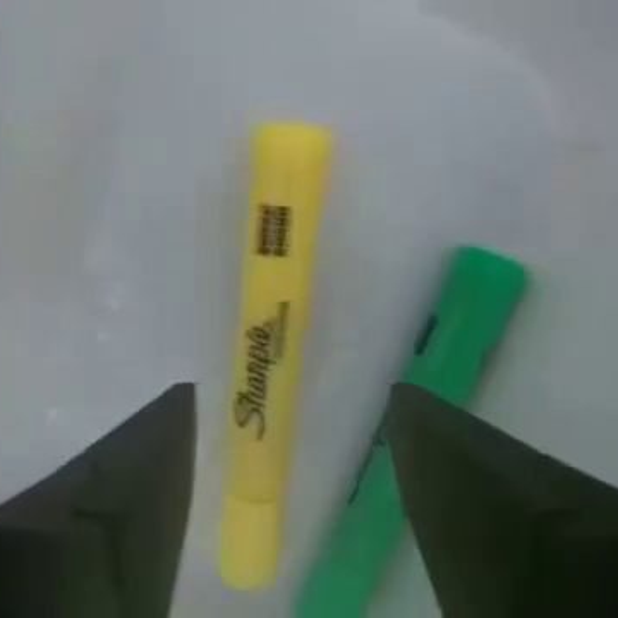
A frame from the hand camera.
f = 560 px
To reach the yellow marker near (x=292, y=145), the green marker near (x=486, y=277) would have to move horizontally in the image, toward the left.
In image terms, the vertical direction the yellow marker near (x=292, y=145) must move to reach the green marker near (x=486, y=277) is down.
